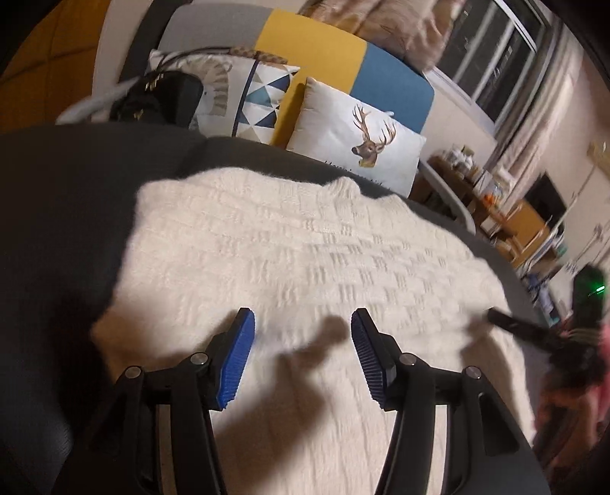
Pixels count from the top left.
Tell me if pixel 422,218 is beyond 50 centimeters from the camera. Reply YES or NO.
NO
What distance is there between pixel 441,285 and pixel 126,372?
about 28.0 centimeters
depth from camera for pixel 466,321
about 19.9 centimeters
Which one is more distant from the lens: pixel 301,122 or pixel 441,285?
pixel 301,122
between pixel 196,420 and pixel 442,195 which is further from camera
pixel 442,195
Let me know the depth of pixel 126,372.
about 6.0 centimeters
